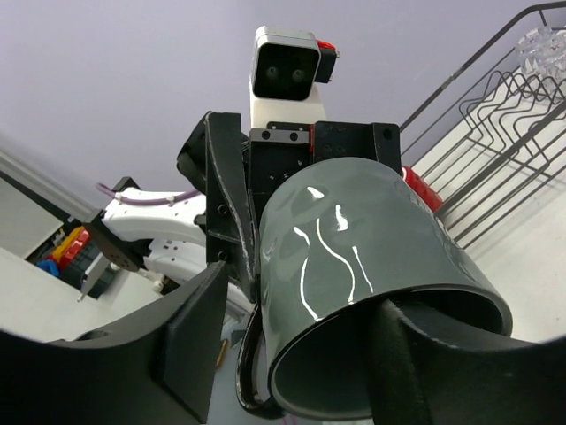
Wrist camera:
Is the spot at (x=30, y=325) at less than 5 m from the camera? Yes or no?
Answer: Yes
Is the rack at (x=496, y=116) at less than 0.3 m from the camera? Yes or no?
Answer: No
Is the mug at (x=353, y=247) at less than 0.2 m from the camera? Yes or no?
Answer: Yes
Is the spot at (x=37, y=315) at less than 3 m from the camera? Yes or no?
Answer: Yes
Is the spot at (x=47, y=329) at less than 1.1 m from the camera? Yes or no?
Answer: No
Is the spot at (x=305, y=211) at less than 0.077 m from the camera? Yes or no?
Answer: No
